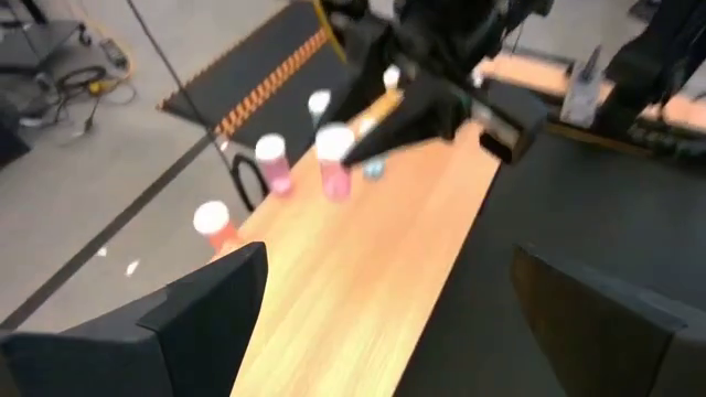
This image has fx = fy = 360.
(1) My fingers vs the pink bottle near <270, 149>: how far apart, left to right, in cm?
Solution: 9 centimetres left
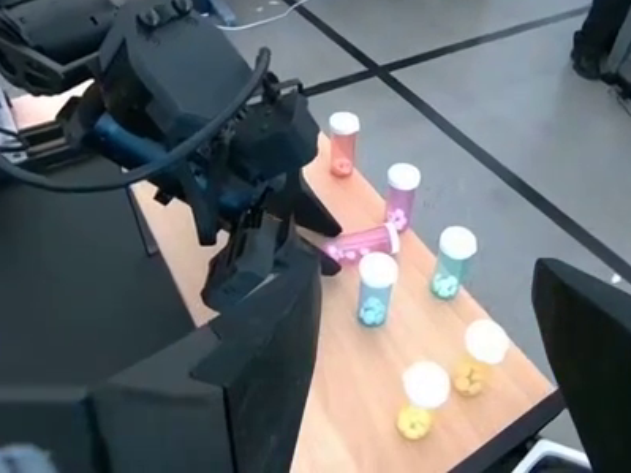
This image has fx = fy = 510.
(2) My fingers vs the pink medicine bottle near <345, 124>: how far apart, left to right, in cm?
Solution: 4 centimetres left
